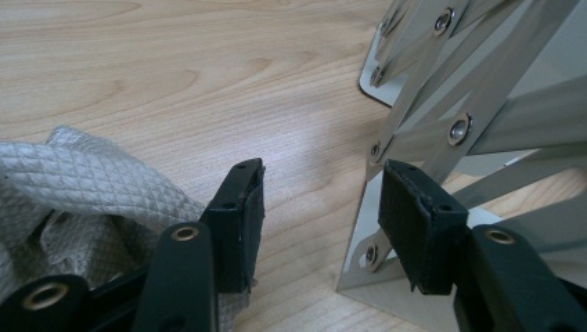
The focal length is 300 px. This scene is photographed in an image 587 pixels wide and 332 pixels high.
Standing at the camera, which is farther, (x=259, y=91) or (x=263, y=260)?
(x=259, y=91)

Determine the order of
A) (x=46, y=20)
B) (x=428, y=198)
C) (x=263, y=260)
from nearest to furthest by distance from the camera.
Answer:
1. (x=428, y=198)
2. (x=263, y=260)
3. (x=46, y=20)

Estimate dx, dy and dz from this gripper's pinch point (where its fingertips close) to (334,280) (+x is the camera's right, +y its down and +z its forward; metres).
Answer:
(0.011, 0.051, 0.040)

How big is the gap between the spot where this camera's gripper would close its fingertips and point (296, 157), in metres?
0.067

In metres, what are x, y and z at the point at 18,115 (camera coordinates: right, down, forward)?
(-0.135, -0.025, 0.146)

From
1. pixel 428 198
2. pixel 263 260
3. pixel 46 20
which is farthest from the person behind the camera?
pixel 46 20

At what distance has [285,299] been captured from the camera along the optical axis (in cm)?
14.3

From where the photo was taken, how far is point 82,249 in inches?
3.60

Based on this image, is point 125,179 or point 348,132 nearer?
point 125,179

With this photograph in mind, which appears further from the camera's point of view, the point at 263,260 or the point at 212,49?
the point at 212,49

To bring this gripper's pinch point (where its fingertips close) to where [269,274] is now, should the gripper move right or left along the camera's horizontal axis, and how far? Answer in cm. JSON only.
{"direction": "left", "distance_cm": 2.2}

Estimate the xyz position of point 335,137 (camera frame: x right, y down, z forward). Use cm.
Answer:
(2.7, -1.8, 19.3)

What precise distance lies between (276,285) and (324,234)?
1.46 inches

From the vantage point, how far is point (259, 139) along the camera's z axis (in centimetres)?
17.7

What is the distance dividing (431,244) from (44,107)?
185 mm

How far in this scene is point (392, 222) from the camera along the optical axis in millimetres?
91

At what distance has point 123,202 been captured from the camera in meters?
0.079

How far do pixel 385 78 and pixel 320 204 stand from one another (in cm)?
10.0

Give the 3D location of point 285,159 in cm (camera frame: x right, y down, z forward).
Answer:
(-0.5, -0.4, 17.6)

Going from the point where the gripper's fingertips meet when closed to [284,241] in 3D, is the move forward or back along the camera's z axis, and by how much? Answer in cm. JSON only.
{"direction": "forward", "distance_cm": 4.2}

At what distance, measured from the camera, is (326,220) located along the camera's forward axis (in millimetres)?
166

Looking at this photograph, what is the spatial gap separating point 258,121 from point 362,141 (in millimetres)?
69

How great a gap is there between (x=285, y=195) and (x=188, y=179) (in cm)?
5.2

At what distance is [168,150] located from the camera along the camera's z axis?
0.523 feet

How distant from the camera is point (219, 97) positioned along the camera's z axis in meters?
0.182

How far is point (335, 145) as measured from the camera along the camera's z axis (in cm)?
19.0

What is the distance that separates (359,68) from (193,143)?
0.448ft
